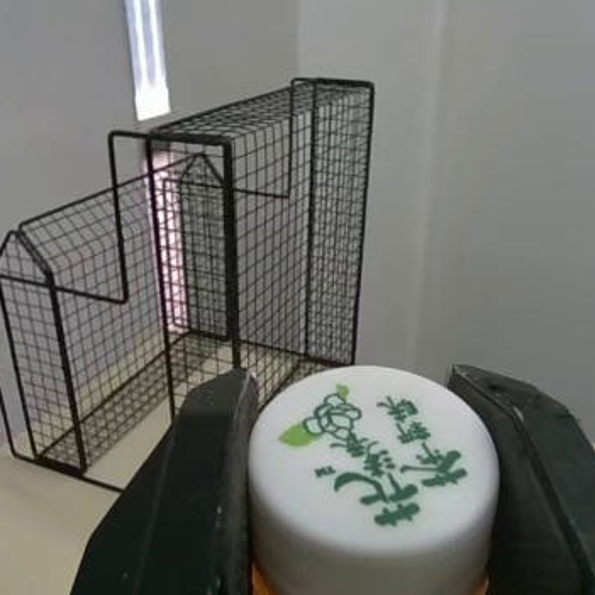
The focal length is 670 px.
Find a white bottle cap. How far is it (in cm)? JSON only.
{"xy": [372, 463], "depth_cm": 7.6}
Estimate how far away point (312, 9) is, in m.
0.777
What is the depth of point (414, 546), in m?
0.068
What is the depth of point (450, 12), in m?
1.016
